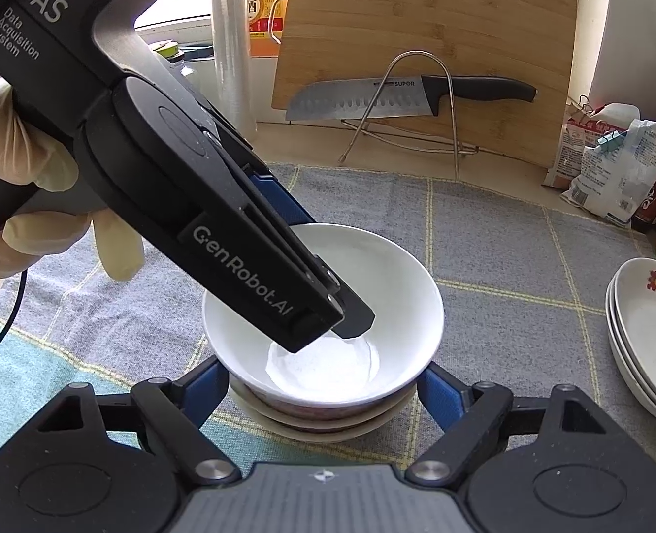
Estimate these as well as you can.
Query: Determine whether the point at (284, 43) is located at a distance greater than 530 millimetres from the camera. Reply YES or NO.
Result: NO
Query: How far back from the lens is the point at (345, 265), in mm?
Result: 193 millimetres
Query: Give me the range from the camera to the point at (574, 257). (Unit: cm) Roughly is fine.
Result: 33 centimetres
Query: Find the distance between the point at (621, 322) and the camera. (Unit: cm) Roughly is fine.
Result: 21 centimetres
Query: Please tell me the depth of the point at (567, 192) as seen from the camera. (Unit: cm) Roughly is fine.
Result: 41 centimetres
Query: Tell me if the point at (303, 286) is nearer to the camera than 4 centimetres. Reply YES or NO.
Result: NO
